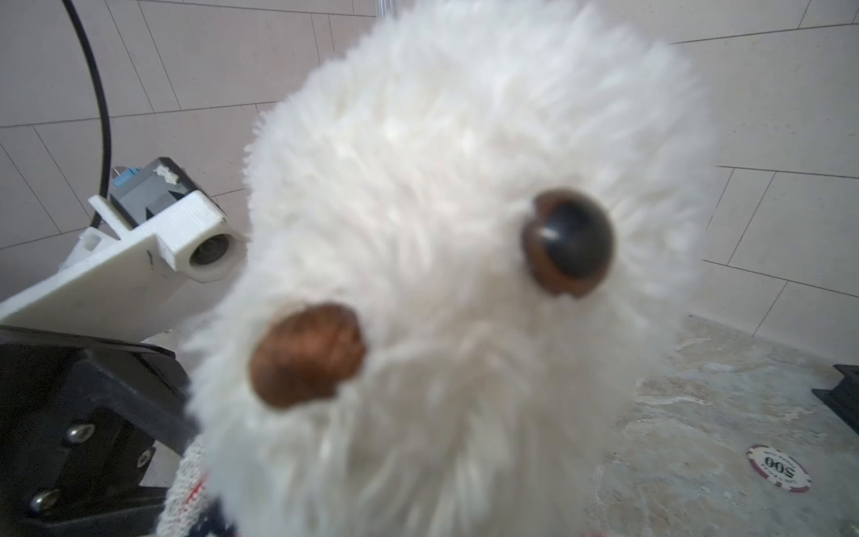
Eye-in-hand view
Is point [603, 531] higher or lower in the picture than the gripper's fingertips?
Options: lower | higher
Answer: lower
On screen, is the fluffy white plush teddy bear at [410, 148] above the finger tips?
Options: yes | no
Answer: yes
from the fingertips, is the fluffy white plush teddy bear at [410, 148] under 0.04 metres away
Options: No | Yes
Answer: No
